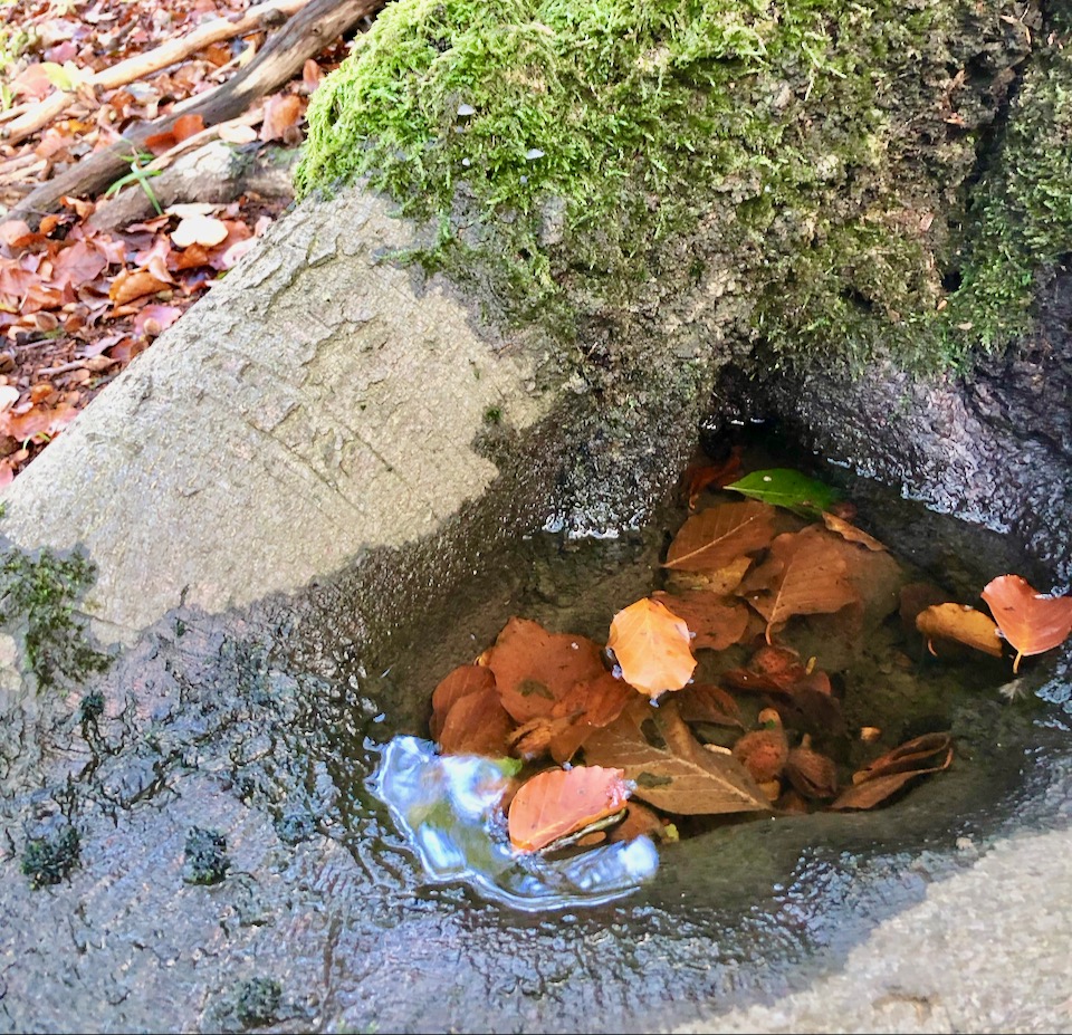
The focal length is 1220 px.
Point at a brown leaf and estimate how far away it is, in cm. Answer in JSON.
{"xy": [676, 766], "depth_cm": 55.8}
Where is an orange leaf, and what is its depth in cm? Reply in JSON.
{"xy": [564, 804], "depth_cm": 52.9}
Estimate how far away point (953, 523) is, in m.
0.68
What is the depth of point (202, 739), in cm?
50.2
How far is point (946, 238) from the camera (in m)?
0.66
